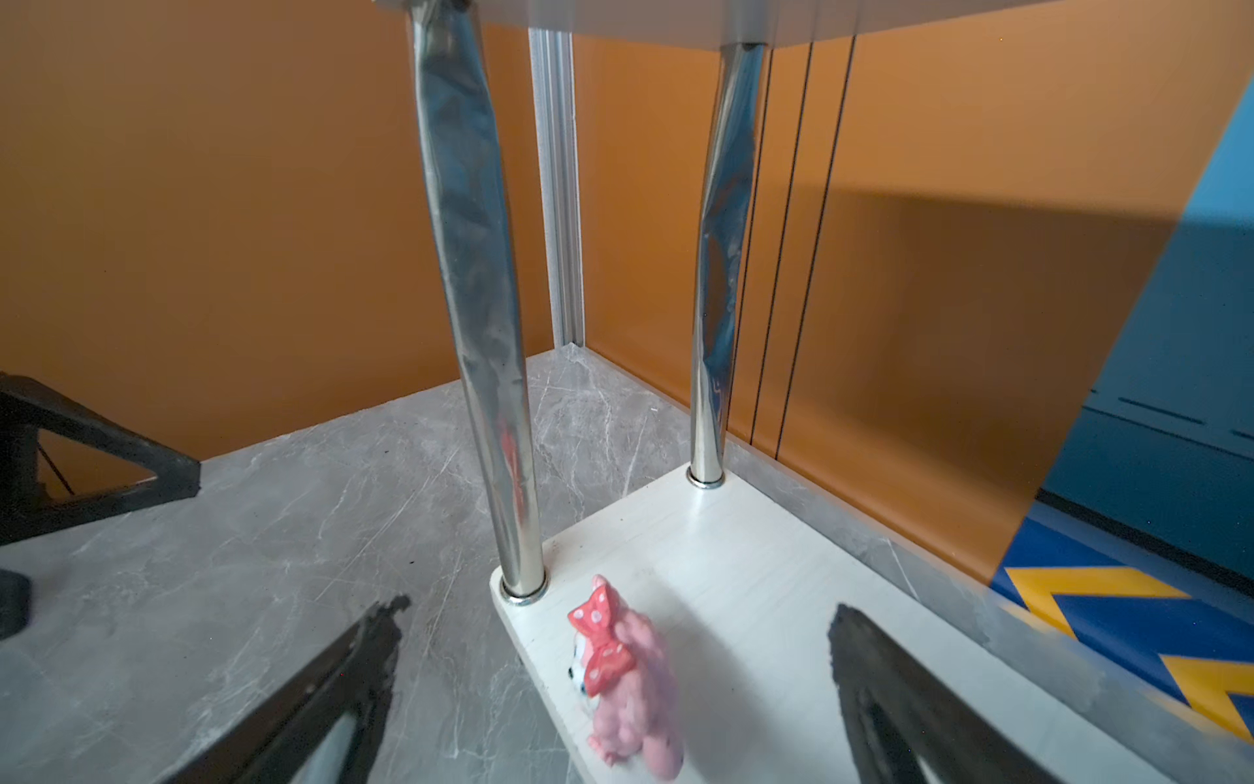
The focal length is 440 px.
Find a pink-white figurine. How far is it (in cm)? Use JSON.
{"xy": [620, 671], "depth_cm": 16.4}
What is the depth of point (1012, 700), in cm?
21.3
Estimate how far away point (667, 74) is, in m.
0.49
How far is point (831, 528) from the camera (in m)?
0.39
